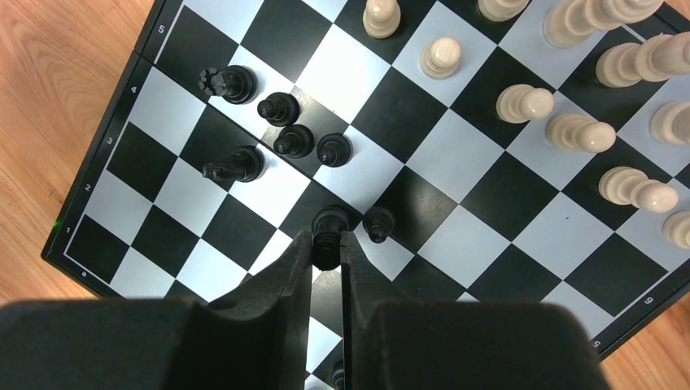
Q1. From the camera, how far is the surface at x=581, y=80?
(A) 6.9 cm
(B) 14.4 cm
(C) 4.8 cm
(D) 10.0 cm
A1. (B) 14.4 cm

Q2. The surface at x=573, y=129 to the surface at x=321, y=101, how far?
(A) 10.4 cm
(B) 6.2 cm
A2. (A) 10.4 cm

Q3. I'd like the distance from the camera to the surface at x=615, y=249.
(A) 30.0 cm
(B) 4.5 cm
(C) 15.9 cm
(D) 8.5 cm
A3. (C) 15.9 cm

